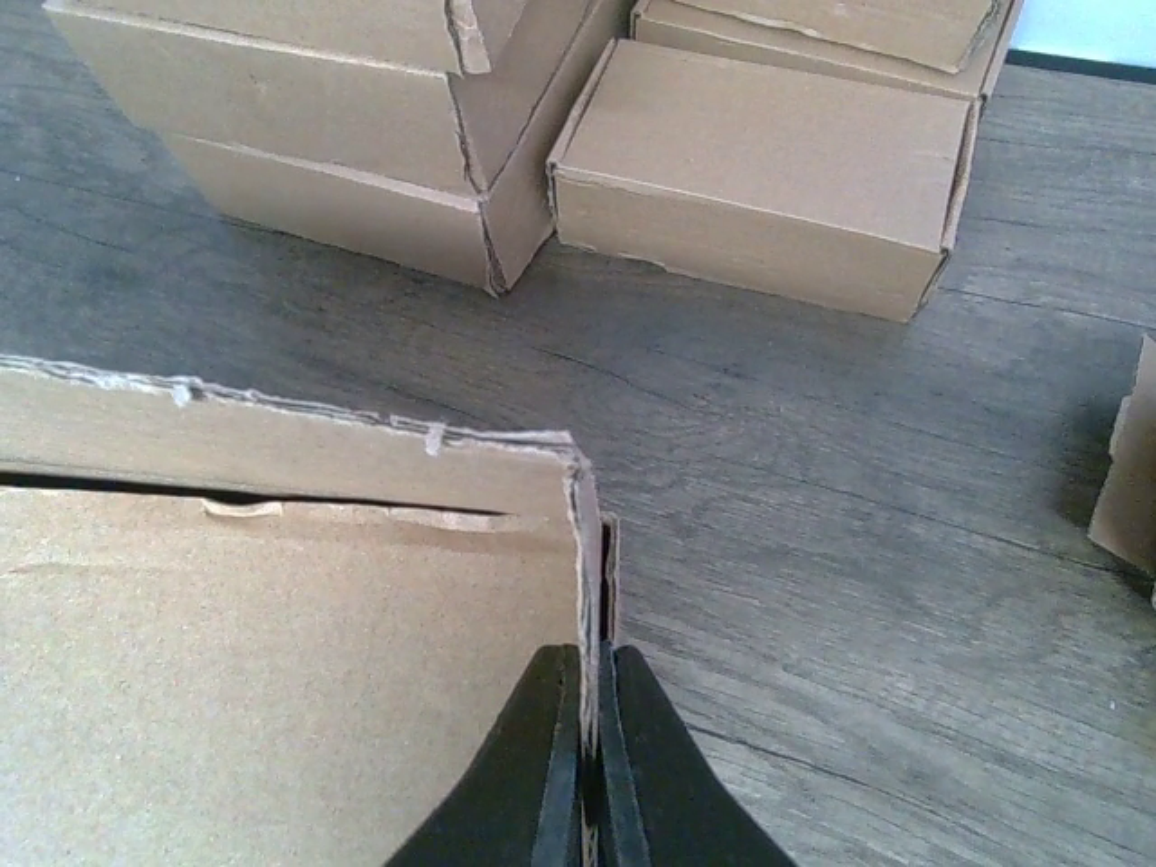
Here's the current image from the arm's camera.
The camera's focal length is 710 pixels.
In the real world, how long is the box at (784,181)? It's about 180 millimetres long.
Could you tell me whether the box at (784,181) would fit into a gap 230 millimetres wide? yes
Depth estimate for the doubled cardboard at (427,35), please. The camera is 239 millimetres from the doubled cardboard at (427,35).
